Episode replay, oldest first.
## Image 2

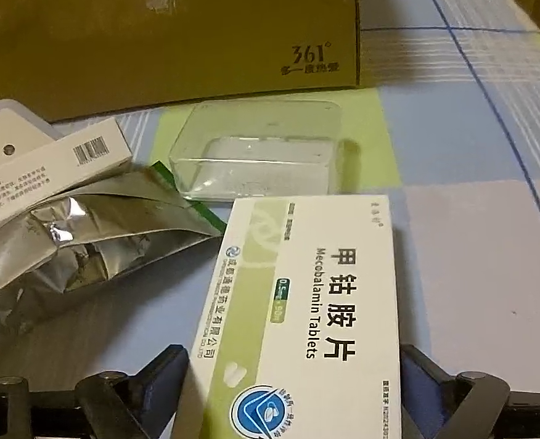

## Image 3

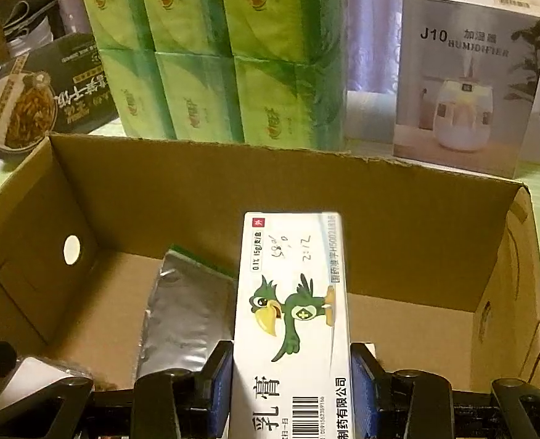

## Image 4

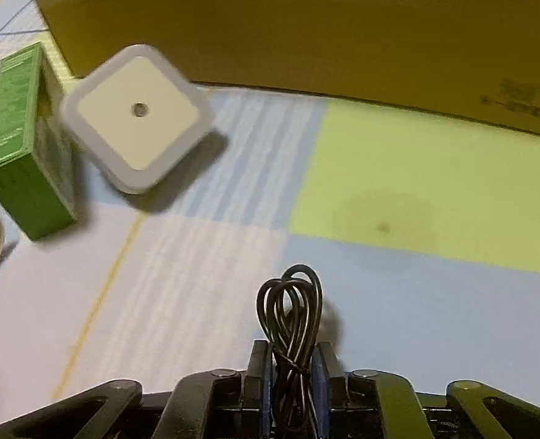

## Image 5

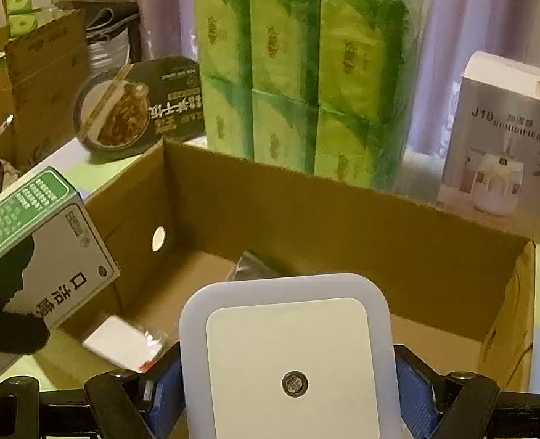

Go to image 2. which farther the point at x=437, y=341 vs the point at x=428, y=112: The point at x=428, y=112
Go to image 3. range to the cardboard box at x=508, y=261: 22.5 cm
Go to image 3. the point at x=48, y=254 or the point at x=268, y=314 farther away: The point at x=48, y=254
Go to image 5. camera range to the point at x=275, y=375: 11.4 cm
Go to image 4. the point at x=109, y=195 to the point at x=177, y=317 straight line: 8.6 cm
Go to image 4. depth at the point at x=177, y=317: 19.3 cm
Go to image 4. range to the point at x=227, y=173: 23.9 cm
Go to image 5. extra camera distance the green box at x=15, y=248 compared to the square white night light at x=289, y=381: 5.0 cm
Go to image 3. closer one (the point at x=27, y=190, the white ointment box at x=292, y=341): The white ointment box at x=292, y=341
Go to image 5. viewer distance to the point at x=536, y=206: 46.9 cm
